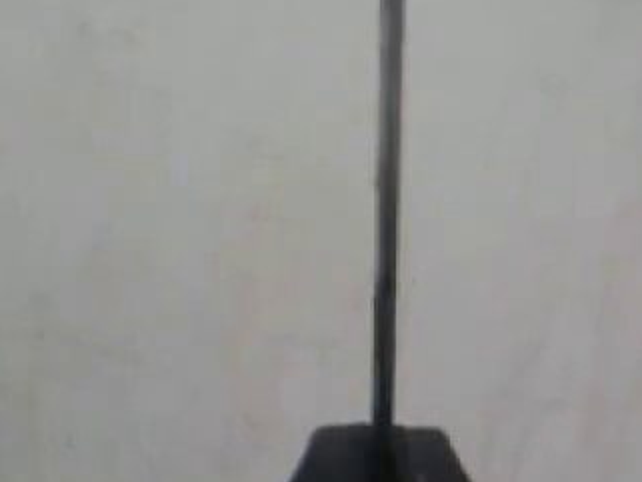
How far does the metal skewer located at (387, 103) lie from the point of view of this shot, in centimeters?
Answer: The depth is 21 centimeters.
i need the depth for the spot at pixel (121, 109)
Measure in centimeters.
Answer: The depth is 21 centimeters.
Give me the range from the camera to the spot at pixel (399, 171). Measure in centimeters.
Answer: 21 centimeters or so.
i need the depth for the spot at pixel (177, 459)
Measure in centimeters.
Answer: It's roughly 22 centimeters from the lens.
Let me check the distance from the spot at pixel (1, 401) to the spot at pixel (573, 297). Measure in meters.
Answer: The distance is about 0.13 meters.
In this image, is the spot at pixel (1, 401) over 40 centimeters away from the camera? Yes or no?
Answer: No.
